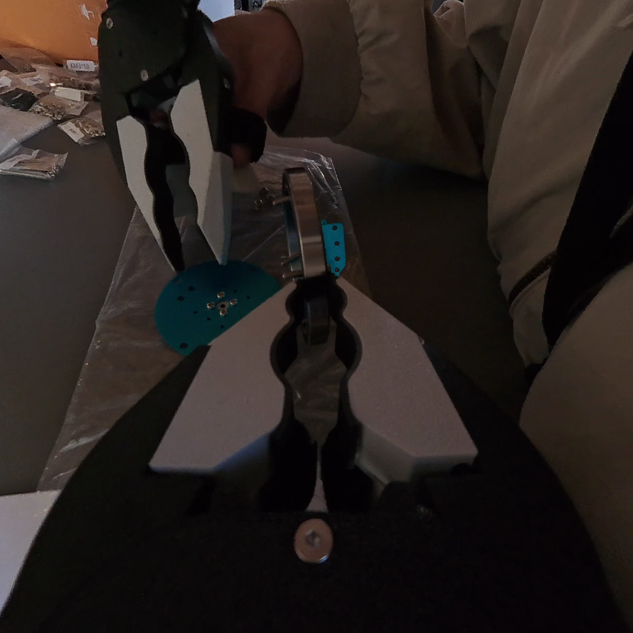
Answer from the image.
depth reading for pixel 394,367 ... 3.4 inches
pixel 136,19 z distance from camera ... 7.5 inches
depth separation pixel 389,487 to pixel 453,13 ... 8.6 inches
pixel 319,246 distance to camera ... 5.4 inches
